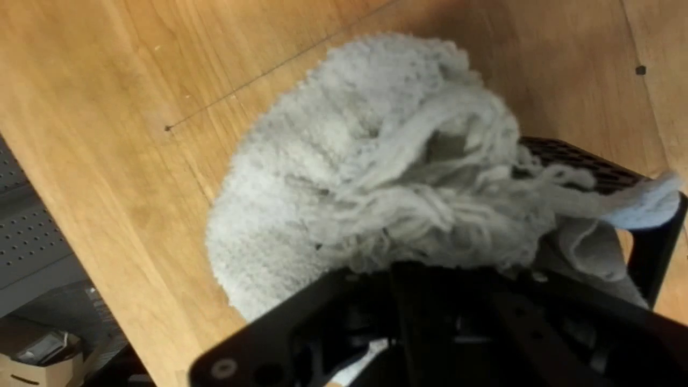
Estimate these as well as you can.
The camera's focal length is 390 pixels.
**Question:** How far does the spot at (647,91) lie from the point of view of this shot?
A. 0.05 m B. 0.02 m C. 0.24 m D. 0.11 m
**Answer:** C

**Question:** ok so the spot at (672,325) and the spot at (87,178), which one is further away from the camera in this shot
A. the spot at (87,178) B. the spot at (672,325)
**Answer:** A

**Question:** What is the distance between the camera and the spot at (94,325)?
A. 1.10 m B. 0.52 m C. 1.59 m D. 0.76 m
**Answer:** C

**Question:** The spot at (424,232) or the spot at (290,321), which one's closer?
A. the spot at (290,321) B. the spot at (424,232)
**Answer:** A

